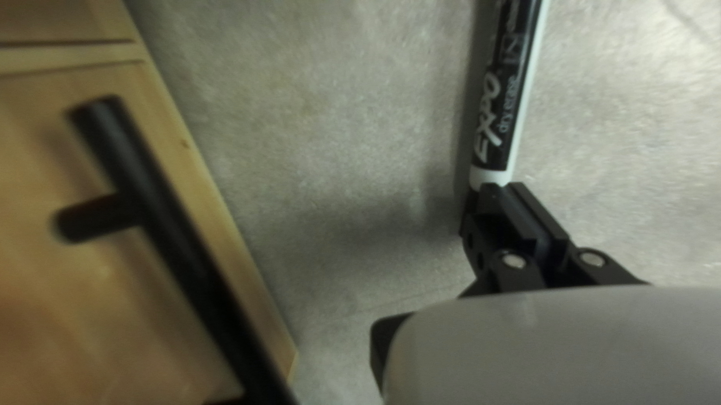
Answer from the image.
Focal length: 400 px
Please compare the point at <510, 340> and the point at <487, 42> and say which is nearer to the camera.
point at <510, 340>
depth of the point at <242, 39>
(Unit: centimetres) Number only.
16.4
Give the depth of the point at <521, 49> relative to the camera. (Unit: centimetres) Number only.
14.1
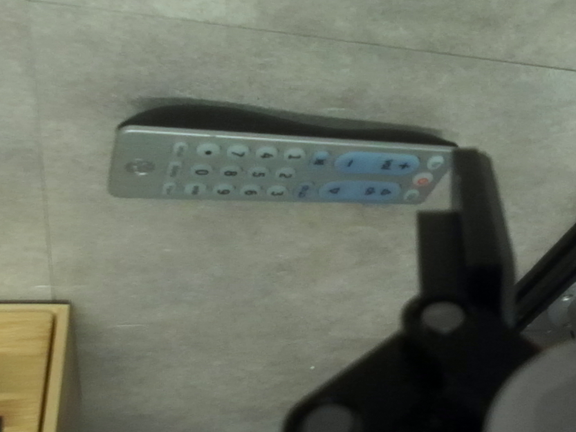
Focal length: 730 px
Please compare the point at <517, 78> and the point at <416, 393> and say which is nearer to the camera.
point at <416, 393>
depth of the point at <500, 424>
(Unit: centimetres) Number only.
7.9
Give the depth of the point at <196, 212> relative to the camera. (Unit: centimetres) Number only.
40.6
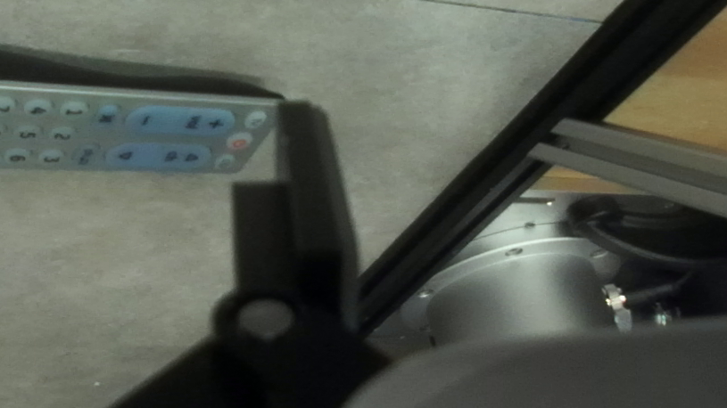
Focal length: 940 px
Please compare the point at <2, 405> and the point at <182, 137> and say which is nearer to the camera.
point at <182, 137>
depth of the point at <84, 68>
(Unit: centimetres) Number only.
32.6
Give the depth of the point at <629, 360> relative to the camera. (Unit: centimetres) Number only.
8.8
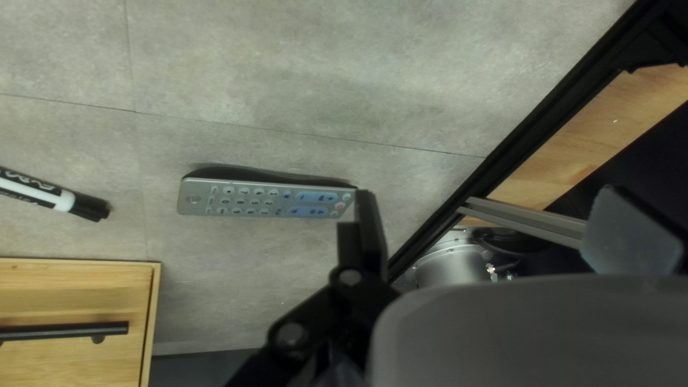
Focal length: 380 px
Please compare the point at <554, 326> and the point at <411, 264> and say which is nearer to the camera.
point at <554, 326>
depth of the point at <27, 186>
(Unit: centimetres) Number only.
28.5
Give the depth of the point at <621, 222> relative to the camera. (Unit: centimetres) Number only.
13.6
